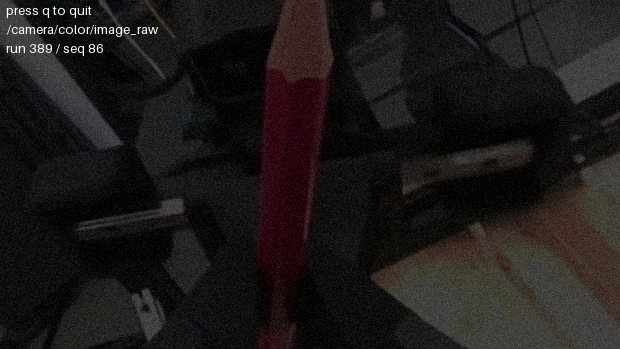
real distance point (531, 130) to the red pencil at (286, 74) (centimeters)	15.0
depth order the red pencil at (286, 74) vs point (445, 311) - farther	point (445, 311)
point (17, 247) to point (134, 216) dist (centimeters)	316.9
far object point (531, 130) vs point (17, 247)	point (17, 247)
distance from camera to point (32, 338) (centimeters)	310.7
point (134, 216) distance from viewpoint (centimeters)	19.7
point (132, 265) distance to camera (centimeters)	21.1
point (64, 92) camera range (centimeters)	358.2
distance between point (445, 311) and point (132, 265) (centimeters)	38.2
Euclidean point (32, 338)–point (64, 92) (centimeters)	152.0
